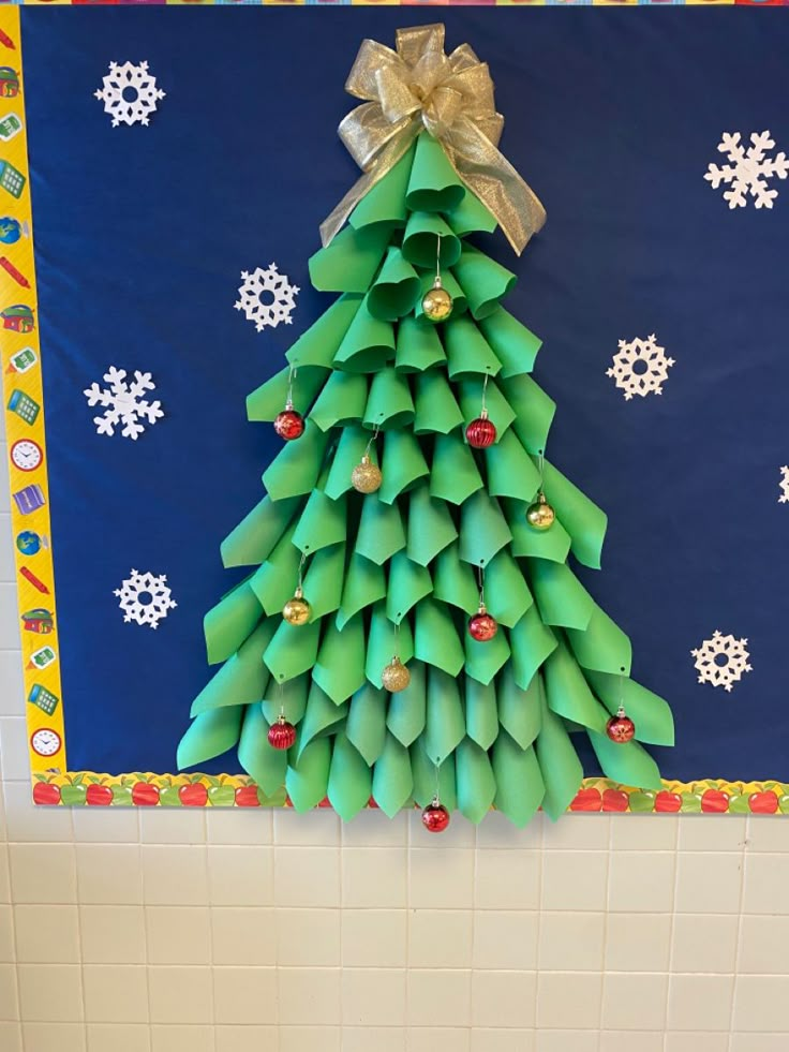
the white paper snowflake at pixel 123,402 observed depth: 2.05 m
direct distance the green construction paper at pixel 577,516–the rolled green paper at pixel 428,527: 0.24 m
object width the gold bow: 0.37 m
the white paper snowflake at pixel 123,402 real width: 0.12 m
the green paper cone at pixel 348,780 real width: 0.07 m
